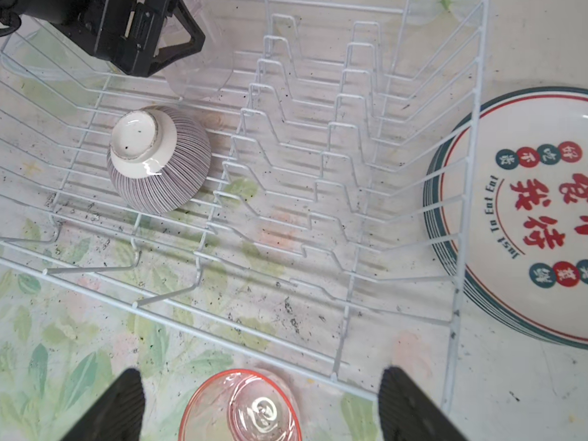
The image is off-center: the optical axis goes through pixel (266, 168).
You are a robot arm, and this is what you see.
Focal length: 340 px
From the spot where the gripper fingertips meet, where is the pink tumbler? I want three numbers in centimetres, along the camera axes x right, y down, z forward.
-1.6, 14.1, 20.8
